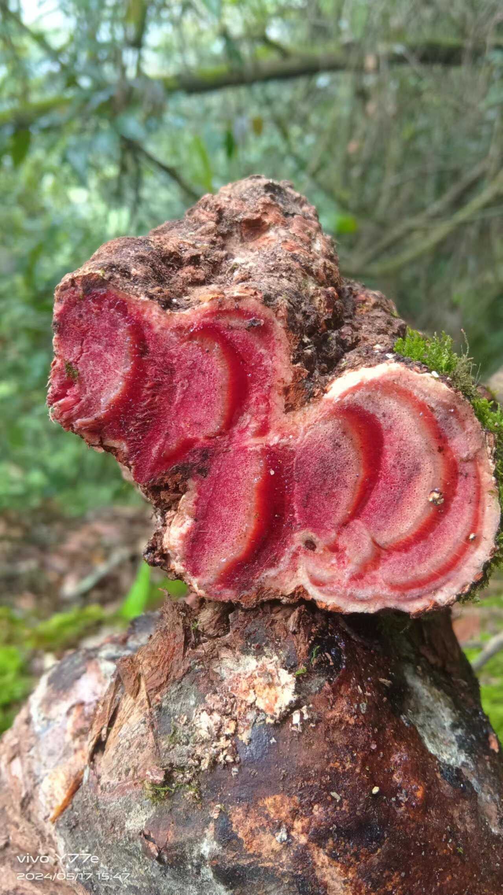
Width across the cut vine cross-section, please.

I'd put it at 9.5 cm.

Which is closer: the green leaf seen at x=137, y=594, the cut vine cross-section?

Pretty sure it's the cut vine cross-section.

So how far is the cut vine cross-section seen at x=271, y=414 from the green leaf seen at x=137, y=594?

27.0 cm

